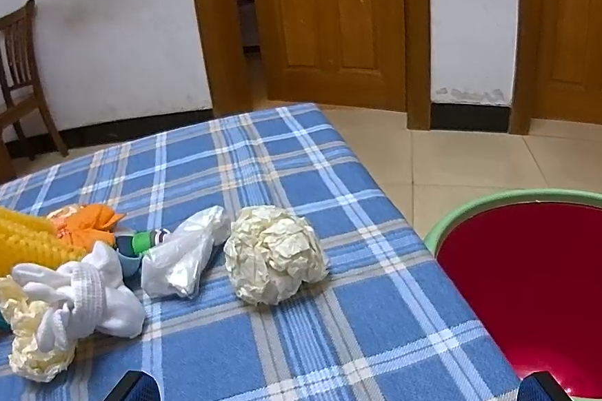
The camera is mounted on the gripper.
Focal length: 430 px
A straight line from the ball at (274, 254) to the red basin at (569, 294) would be 0.341m long.
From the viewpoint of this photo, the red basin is 0.410m away.
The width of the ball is 0.053m.
